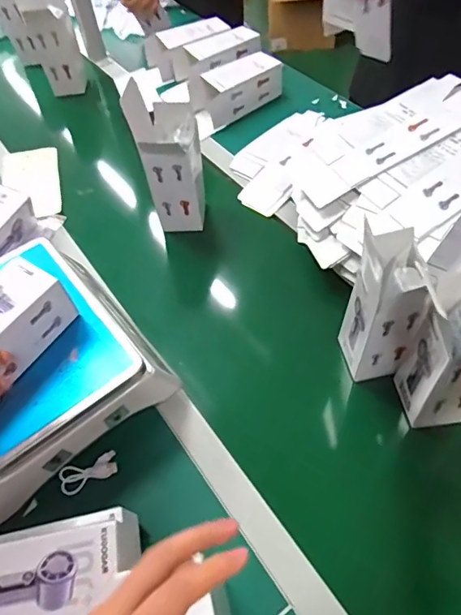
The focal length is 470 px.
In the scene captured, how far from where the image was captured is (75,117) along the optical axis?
1189 mm

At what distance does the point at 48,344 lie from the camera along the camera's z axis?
0.55m

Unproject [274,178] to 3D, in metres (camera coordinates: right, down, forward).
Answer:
(0.080, -0.233, 0.860)

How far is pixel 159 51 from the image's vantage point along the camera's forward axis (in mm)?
1090

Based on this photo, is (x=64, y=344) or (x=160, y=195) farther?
(x=160, y=195)

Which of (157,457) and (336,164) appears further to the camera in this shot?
(336,164)

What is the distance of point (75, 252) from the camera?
2.676 feet

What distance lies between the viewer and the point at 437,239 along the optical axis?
620 millimetres

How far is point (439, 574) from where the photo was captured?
0.65 m

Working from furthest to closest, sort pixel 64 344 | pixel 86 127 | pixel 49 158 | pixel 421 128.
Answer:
1. pixel 86 127
2. pixel 49 158
3. pixel 421 128
4. pixel 64 344

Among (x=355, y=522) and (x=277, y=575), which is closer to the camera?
(x=277, y=575)

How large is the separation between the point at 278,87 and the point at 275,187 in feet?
1.01

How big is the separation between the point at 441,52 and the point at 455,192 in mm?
262

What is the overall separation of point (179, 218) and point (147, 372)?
1.076ft

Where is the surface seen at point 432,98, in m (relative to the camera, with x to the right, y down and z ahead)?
(0.311, -0.321, 0.729)

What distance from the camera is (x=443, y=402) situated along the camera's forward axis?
54.7cm

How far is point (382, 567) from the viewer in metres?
0.68

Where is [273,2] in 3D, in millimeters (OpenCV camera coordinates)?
(210, -1507, 2343)

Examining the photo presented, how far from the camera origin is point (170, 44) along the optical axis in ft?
3.46

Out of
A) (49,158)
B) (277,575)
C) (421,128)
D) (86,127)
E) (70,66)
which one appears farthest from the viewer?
(86,127)

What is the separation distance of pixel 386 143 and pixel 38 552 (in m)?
0.68

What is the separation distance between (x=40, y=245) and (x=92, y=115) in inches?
26.86

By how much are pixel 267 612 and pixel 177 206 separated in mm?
571
